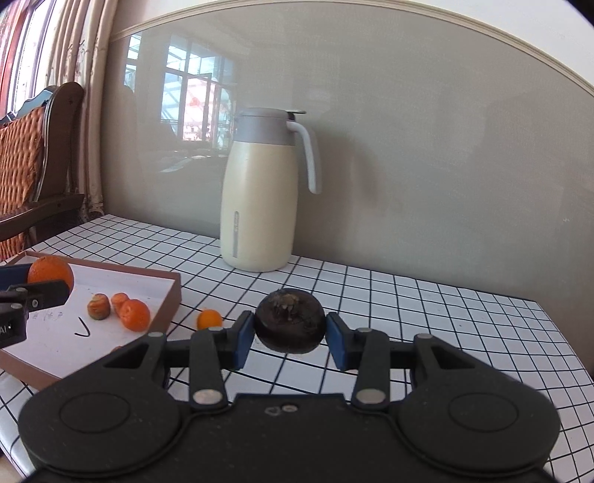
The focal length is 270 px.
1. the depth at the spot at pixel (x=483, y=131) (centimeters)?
40.6
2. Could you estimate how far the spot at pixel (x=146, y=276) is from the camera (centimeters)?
35.2
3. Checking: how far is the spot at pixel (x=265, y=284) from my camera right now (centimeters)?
44.9
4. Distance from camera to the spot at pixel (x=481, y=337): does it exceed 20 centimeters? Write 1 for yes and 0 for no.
1
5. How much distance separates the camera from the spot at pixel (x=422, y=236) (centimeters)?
51.4
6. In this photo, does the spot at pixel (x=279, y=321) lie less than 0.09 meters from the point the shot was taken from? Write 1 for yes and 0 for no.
0
